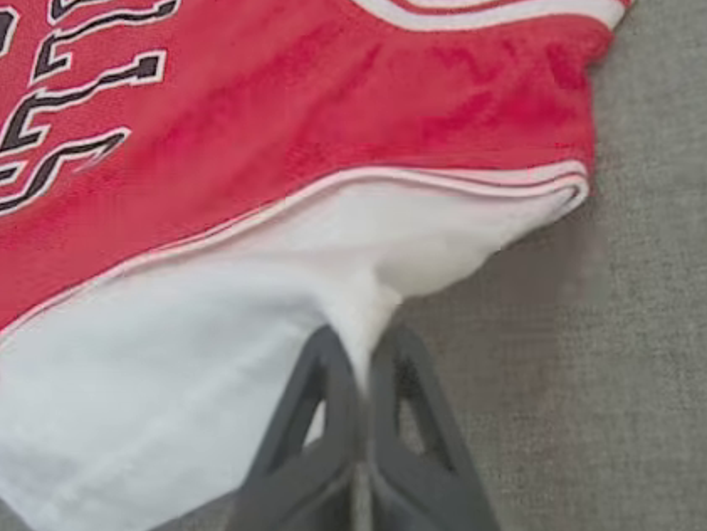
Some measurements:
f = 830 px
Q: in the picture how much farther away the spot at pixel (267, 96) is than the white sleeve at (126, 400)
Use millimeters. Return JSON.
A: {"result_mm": 91}
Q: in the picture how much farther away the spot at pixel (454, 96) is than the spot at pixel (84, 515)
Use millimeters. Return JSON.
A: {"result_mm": 54}
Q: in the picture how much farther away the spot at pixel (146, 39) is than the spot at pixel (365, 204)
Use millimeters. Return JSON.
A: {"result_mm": 95}
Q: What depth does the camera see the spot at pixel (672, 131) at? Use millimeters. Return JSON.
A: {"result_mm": 197}
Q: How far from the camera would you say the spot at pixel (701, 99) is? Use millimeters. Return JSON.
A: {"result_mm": 199}
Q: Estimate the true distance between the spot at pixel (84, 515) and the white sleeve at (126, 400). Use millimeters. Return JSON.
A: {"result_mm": 28}
